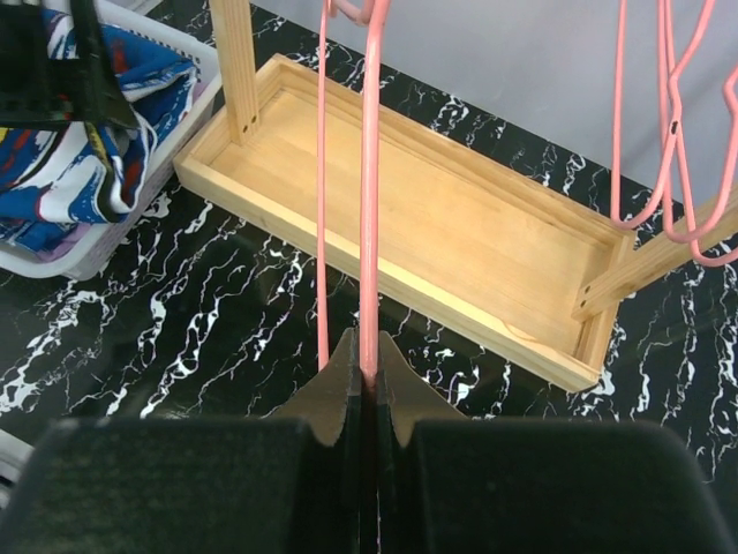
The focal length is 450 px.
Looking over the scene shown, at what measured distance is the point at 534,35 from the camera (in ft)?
1.985

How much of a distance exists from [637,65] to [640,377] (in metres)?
0.404

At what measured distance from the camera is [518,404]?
0.536 meters

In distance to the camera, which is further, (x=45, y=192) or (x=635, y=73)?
(x=635, y=73)

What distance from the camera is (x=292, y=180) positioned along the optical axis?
0.616 meters

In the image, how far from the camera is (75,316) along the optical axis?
1.643ft

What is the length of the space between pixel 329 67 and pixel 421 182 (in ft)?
0.856

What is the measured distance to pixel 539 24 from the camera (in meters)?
0.591

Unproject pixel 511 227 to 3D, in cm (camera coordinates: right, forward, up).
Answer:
(19.5, 63.9, 7.6)

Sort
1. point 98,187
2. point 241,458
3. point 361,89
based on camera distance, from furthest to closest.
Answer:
point 361,89
point 98,187
point 241,458

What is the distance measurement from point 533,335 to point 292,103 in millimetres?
476

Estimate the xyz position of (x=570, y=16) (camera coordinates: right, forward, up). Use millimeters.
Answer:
(250, 567, 336)

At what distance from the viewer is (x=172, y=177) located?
595 millimetres

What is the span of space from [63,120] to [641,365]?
692 millimetres

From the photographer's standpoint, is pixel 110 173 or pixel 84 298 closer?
pixel 110 173

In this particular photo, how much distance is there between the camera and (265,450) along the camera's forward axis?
3.2cm

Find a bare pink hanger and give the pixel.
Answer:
(370, 173)

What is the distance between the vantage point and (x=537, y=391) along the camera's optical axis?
1.794 ft
